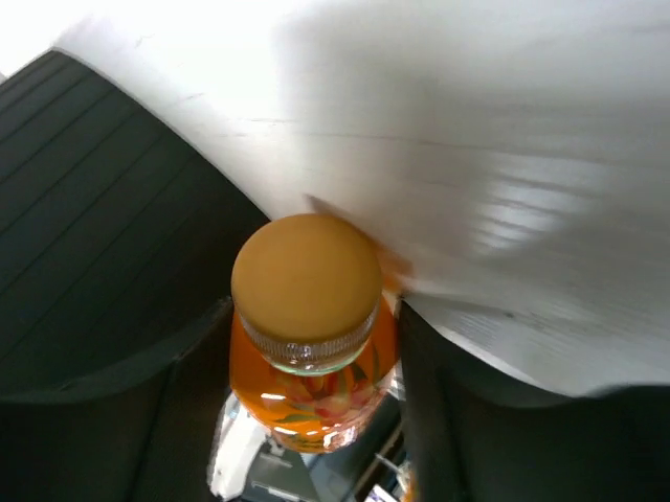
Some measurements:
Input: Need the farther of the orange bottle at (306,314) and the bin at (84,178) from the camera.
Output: the bin
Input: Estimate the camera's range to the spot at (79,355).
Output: about 0.148 m
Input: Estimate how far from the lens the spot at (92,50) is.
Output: about 0.148 m
